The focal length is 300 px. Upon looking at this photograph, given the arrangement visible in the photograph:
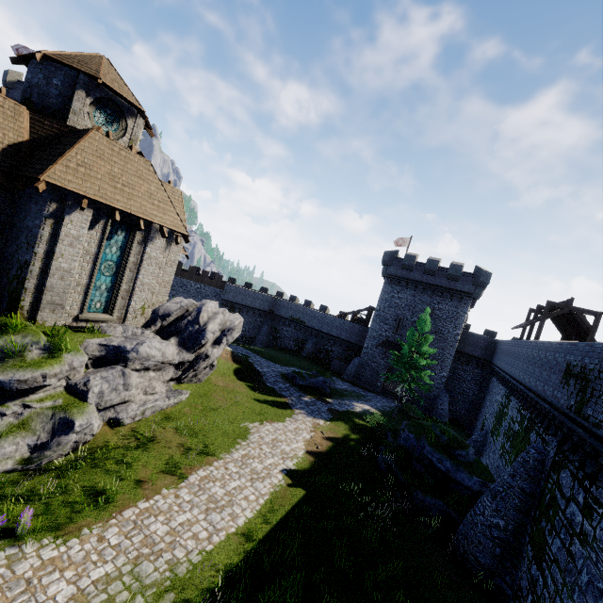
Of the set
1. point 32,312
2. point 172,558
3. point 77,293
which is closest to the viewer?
point 172,558

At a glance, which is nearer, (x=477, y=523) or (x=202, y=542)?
(x=202, y=542)

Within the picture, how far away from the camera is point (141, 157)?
1617cm

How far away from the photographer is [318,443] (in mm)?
19406

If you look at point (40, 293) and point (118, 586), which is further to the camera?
point (40, 293)

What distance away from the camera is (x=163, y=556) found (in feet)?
29.7

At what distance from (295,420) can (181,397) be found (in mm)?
8216

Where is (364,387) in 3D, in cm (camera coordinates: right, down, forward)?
(766, 1054, 3684)

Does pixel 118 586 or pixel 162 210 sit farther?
pixel 162 210

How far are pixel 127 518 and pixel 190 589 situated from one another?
3.14 meters

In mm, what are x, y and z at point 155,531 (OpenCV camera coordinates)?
(-4711, 7456, 9758)

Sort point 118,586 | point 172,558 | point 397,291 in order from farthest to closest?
point 397,291 → point 172,558 → point 118,586

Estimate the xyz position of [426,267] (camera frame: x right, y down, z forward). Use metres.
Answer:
(14.43, -3.97, 34.84)

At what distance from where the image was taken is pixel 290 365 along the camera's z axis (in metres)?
35.5

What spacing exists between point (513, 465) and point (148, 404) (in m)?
16.9

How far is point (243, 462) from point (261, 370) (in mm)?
13784

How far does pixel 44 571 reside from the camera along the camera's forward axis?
7.73 meters

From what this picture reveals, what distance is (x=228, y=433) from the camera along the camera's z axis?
54.7 ft

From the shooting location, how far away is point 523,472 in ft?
41.2

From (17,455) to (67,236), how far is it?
8.45 m

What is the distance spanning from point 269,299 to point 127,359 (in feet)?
114

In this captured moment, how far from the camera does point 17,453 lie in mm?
10391

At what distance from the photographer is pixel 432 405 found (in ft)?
111
